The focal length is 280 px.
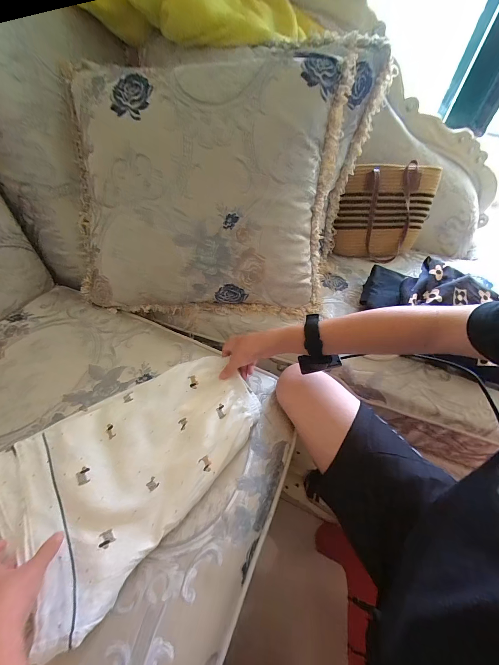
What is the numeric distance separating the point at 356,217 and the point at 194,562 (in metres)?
0.859

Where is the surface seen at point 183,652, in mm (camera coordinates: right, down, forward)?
(-77, 372, 329)

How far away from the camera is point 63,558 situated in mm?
362

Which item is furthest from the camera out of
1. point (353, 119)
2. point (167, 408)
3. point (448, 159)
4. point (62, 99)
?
point (448, 159)

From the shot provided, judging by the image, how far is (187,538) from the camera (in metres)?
0.396

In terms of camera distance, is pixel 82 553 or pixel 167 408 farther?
pixel 167 408

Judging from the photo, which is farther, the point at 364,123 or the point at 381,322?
the point at 364,123

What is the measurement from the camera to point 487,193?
966 mm

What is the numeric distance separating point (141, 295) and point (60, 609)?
0.516 meters

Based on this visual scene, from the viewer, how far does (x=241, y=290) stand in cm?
64.3

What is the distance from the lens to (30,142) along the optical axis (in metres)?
0.515

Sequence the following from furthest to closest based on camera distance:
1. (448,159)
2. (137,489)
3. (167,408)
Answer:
1. (448,159)
2. (167,408)
3. (137,489)

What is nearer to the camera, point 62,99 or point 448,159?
point 62,99

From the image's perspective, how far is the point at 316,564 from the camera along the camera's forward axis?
29.28 inches

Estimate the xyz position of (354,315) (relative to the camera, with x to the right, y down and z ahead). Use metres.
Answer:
(0.160, -0.027, 0.429)

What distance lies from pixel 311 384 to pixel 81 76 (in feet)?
2.365

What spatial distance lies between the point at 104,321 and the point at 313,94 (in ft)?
2.026

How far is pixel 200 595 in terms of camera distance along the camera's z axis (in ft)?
1.191

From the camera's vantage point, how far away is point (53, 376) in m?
0.539

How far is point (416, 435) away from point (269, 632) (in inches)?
21.77

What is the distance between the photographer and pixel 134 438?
0.460 m

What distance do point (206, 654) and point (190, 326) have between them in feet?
1.816

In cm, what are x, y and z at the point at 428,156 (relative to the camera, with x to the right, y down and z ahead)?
(55.8, -55.0, 88.2)
